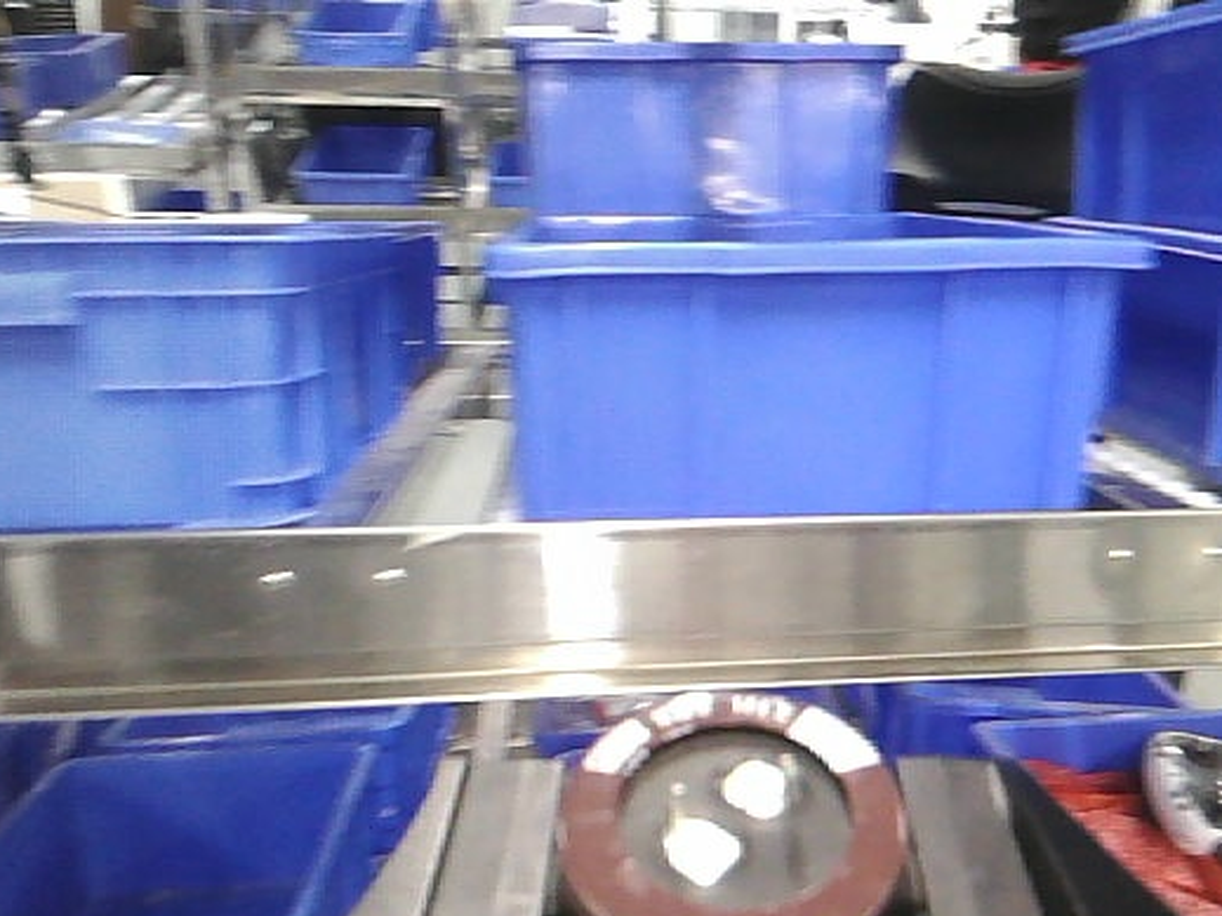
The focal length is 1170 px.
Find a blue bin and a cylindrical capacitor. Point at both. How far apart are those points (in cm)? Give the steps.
Blue bin: pixel (641, 128), depth ≈ 116.5 cm
Cylindrical capacitor: pixel (731, 822), depth ≈ 9.7 cm
Offset across the image ≈ 42.6 cm
Depth offset = 116.5 - 9.7 = 106.8 cm
Distance = √(offset across the image² + depth offset²) = √(42.6² + 106.8²) = 115.0 cm
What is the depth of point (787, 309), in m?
0.64
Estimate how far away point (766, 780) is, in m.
0.10
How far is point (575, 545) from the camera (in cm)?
62.9
